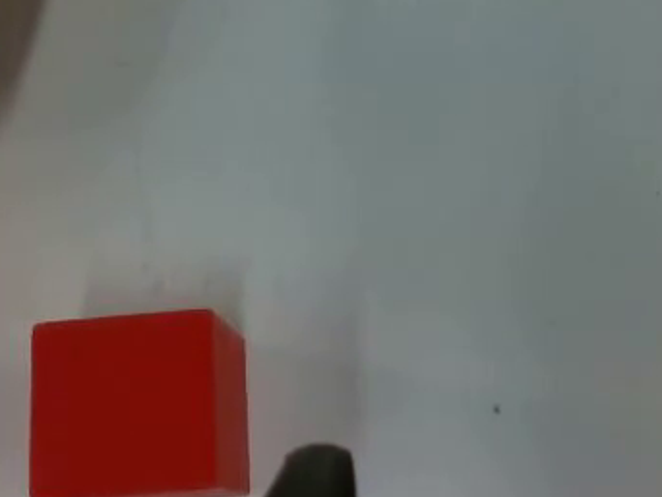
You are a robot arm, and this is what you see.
<question>Camera distance of pixel <641, 358>?</question>
<answer>35.4cm</answer>
<question>Tell me how far it is between pixel <655, 12> and the red cube at pixel <140, 405>.</question>
<answer>20.8cm</answer>
<question>What distance separates the red cube at pixel <140, 405> from the camera?</question>
<answer>31.7cm</answer>
<question>i need the depth for pixel <179, 325></question>
<answer>32.2cm</answer>
